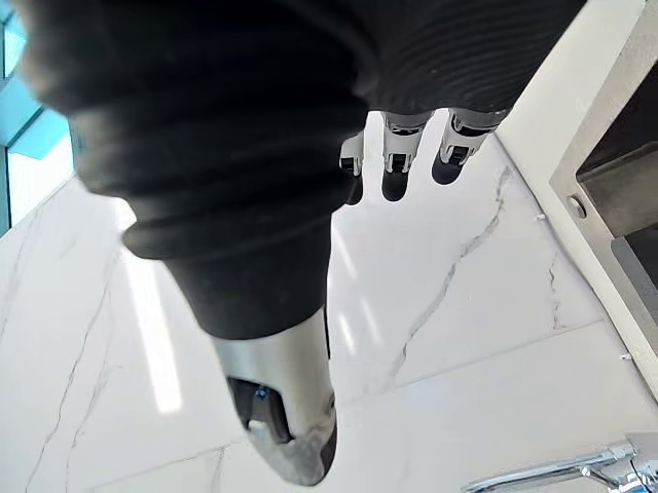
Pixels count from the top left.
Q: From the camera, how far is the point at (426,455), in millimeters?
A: It's 415 millimeters away.
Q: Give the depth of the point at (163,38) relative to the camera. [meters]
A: I'd estimate 0.038 meters.
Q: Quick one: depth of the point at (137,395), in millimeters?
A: The depth is 602 millimeters.
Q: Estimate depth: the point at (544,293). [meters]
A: About 0.409 meters from the camera.
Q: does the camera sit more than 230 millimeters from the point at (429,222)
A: Yes.
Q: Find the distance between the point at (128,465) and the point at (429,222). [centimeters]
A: approx 70.1 centimeters
